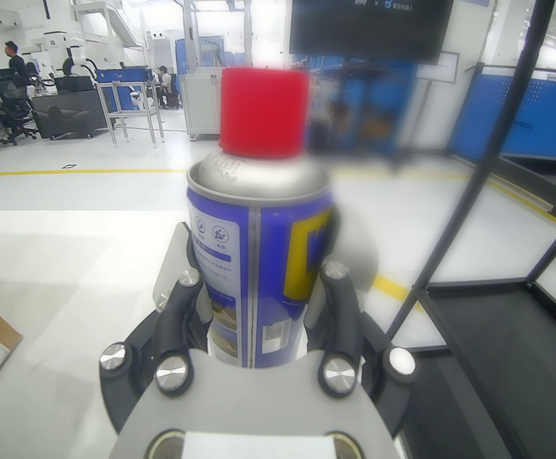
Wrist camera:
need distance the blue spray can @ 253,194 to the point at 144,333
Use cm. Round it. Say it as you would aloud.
six centimetres

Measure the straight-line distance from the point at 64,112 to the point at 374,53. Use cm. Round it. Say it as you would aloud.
three hundred eighty-four centimetres

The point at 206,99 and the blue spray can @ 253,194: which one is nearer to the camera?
the blue spray can @ 253,194

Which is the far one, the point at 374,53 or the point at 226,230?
the point at 374,53

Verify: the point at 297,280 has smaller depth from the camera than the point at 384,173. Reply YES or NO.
YES

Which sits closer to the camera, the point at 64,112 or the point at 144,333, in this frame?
the point at 144,333

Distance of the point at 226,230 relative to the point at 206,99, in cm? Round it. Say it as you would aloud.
three hundred thirty centimetres

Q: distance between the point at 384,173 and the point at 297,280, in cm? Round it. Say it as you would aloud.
two hundred fifty-eight centimetres

